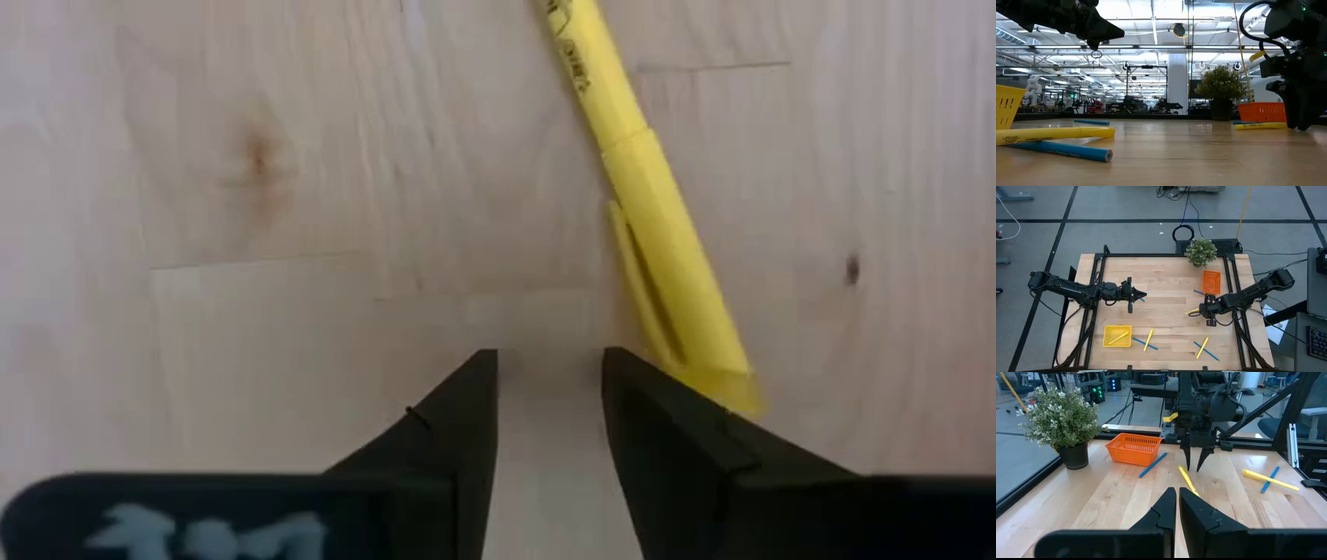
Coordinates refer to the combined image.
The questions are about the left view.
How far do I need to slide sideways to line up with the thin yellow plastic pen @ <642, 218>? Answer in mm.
Right: 18 millimetres.
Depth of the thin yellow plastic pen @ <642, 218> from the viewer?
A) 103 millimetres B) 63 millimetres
A
